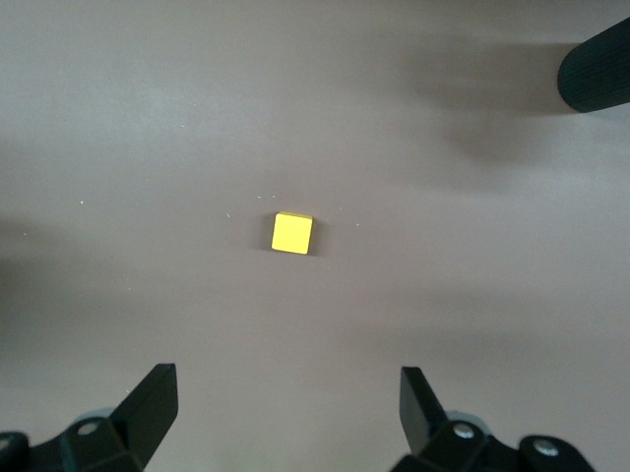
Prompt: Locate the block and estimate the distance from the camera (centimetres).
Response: (292, 233), 52 centimeters

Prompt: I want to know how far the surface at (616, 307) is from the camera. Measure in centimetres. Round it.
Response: The surface at (616, 307) is at a depth of 58 centimeters.

